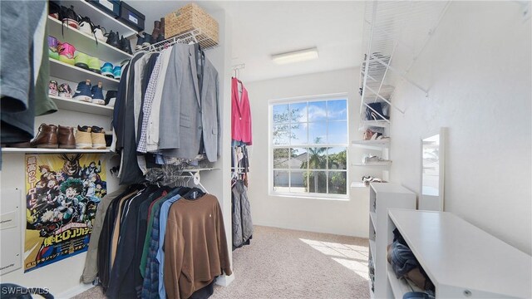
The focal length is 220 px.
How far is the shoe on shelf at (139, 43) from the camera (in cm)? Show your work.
Edges: (138, 33), (137, 49)
Actual span ≈ 14.8 cm
Span in the image = √((138 - 137)² + (49 - 33)²) = 16 px
Depth = focal length × actual span / span in the image = 220 × 14.8 / 16 = 203.5 cm
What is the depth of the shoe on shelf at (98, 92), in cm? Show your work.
Edges: (98, 82), (98, 104)
Actual span ≈ 17.9 cm
Span in the image = 104 - 82 = 22 px
Depth = focal length × actual span / span in the image = 220 × 17.9 / 22 = 179.0 cm
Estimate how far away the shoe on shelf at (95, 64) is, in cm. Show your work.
Edges: (95, 57), (95, 72)
Actual span ≈ 11.8 cm
Span in the image = 72 - 57 = 15 px
Depth = focal length × actual span / span in the image = 220 × 11.8 / 15 = 173.1 cm
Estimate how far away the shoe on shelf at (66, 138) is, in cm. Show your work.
Edges: (66, 126), (66, 148)
Actual span ≈ 15.6 cm
Span in the image = 148 - 126 = 22 px
Depth = focal length × actual span / span in the image = 220 × 15.6 / 22 = 156.0 cm
